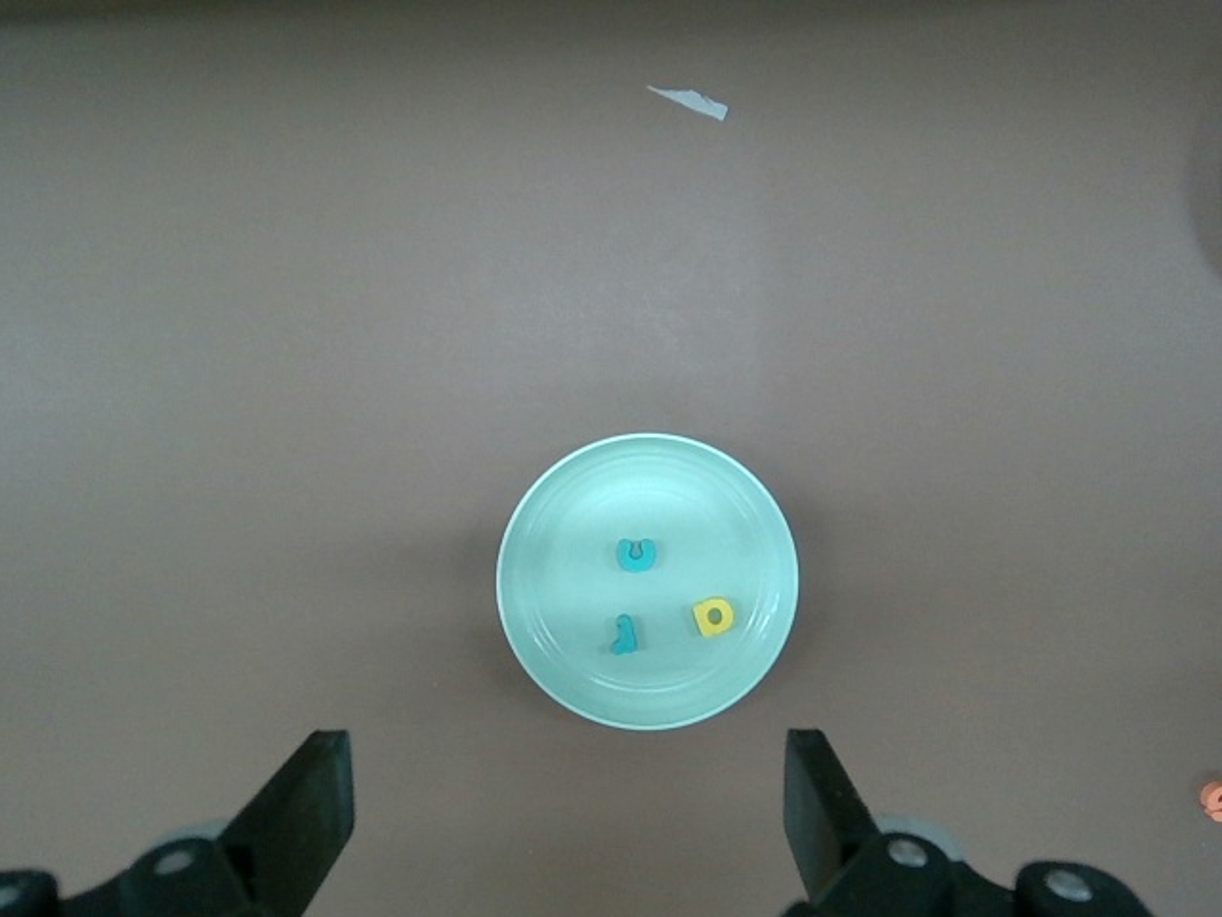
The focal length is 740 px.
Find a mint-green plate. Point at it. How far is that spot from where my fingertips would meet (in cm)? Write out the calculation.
Where the fingertips would meet: pixel (570, 746), depth ~ 16.4 cm
Mint-green plate: pixel (673, 491), depth ~ 49.9 cm
Forward = object depth - fingertip depth = 49.9 - 16.4 = 33.5 cm
Right of the fingertips ~ 4.8 cm
Down from the fingertips ~ -4.5 cm
Distance = sqrt(forward**2 + right**2 + down**2) = sqrt(33.5**2 + 4.8**2 + (-4.5)**2) = 34.1 cm
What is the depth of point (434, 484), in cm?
50.4
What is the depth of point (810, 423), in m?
0.501
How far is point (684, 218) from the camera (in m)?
0.491
